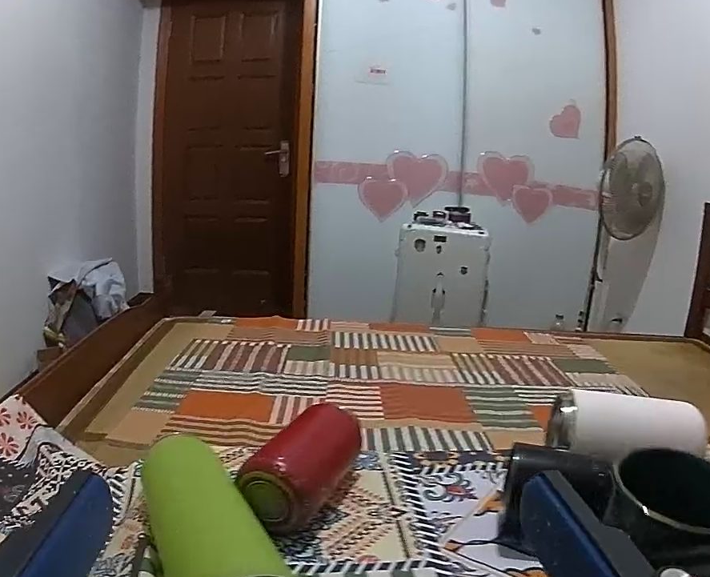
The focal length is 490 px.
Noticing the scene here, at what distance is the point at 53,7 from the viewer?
1472 millimetres

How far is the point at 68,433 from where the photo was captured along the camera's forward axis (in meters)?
0.721

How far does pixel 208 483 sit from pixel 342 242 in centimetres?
203.4

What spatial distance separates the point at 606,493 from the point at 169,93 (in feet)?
9.741

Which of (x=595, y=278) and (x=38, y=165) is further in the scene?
(x=595, y=278)

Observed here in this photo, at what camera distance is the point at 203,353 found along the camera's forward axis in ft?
3.801

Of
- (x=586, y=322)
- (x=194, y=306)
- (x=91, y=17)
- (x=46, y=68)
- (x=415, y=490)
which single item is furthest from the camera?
(x=194, y=306)

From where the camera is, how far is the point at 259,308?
2.909 meters

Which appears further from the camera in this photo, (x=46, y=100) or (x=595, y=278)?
(x=595, y=278)

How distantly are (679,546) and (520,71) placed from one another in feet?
7.873

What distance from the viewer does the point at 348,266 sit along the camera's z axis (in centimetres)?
229.8

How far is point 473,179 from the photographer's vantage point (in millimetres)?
2233

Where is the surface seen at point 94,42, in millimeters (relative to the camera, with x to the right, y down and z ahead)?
(-1212, -1221, 1918)

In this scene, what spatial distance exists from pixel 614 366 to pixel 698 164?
103.7 cm

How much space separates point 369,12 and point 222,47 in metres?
1.001

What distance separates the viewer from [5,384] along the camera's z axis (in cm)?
137.0

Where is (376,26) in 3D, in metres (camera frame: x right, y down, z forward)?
(0.119, -1.231, 2.072)

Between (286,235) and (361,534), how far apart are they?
259.4cm

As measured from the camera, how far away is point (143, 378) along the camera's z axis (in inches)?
38.75

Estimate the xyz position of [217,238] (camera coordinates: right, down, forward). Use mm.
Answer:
(-808, -307, 2827)

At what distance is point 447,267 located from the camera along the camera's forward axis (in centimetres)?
191.7

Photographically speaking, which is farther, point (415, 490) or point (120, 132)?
point (120, 132)

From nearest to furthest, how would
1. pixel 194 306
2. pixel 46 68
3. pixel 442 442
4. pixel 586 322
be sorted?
pixel 442 442 < pixel 46 68 < pixel 586 322 < pixel 194 306
